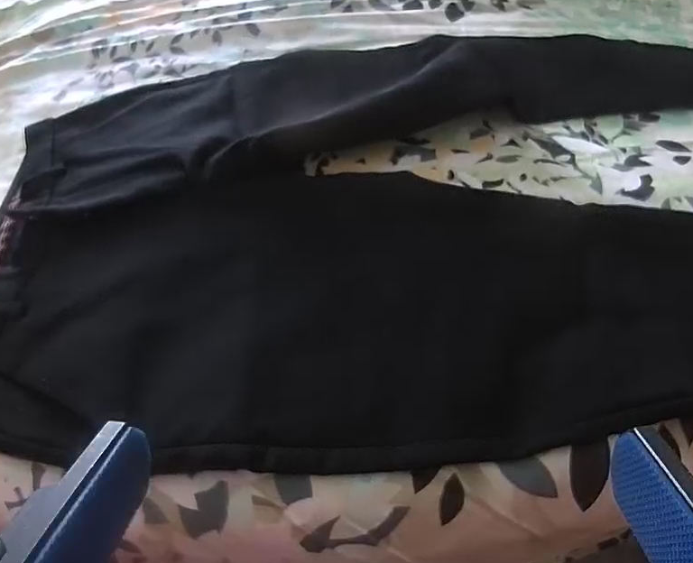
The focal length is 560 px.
A string stretched from the surface at (520, 67) to the surface at (155, 509) would measure 54.0 cm.
Looking through the camera, the surface at (520, 67) is about 55.4 cm away.
The z-distance from the camera to the surface at (20, 136) is 54.1 cm.
The estimated depth of the surface at (214, 548) from the camera is 28.4 cm.
The surface at (155, 509) sits 28.3 cm from the camera.
The surface at (201, 227) and the surface at (653, 103) sit about 48.2 cm from each other.
Of the surface at (201, 227) and the surface at (639, 63), the shallower in depth is the surface at (201, 227).
By my estimate, the surface at (653, 103) is 51.9 cm from the camera.
